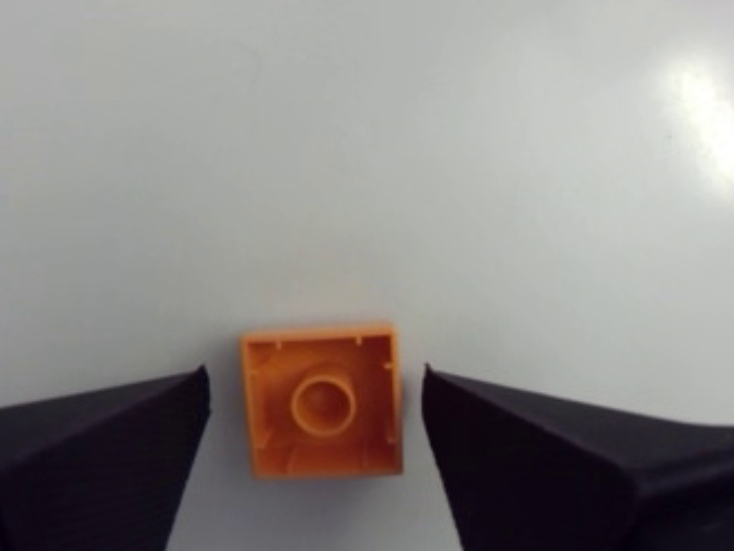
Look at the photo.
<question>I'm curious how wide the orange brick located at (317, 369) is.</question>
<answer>3.4cm</answer>
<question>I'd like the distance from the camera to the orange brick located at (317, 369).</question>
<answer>11.0cm</answer>
